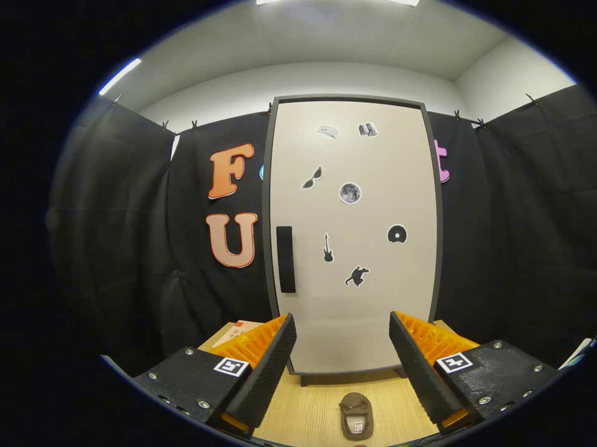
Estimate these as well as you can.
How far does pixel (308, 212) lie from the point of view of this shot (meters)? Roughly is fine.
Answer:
Roughly 0.36 meters
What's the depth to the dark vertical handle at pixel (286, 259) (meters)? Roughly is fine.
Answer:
Roughly 0.36 meters
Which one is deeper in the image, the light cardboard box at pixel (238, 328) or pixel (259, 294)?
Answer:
Pixel (259, 294)
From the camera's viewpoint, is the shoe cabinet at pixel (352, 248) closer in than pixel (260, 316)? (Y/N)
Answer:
Y
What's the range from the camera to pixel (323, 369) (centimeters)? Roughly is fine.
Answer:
Roughly 36 centimeters
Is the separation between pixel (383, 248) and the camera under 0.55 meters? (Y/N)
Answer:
Y
